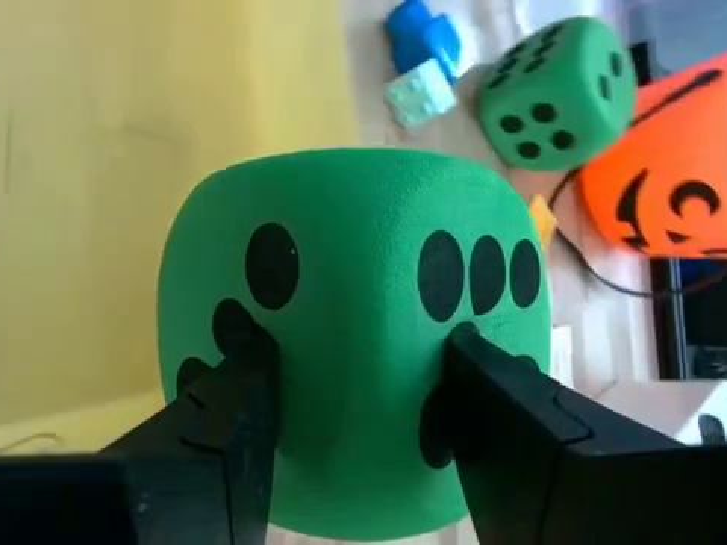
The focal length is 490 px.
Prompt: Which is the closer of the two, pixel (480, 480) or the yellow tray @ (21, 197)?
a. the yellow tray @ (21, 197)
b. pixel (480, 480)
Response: b.

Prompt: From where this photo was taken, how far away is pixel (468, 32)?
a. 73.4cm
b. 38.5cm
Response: b.

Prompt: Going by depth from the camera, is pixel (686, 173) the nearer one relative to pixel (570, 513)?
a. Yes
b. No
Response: b.

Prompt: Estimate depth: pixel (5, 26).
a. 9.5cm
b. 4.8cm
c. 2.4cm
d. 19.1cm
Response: d.

